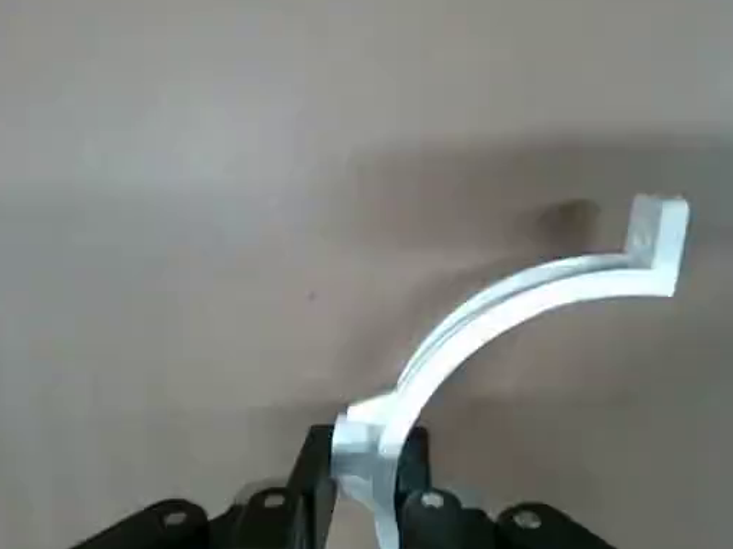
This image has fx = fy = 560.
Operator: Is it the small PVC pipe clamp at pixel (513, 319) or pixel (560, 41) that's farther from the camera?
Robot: Pixel (560, 41) is the farther one.
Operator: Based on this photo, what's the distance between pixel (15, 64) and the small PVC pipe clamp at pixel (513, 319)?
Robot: roughly 16.8 cm
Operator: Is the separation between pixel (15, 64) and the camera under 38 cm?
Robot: Yes
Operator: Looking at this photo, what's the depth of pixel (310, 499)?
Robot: Depth: 11.7 cm.
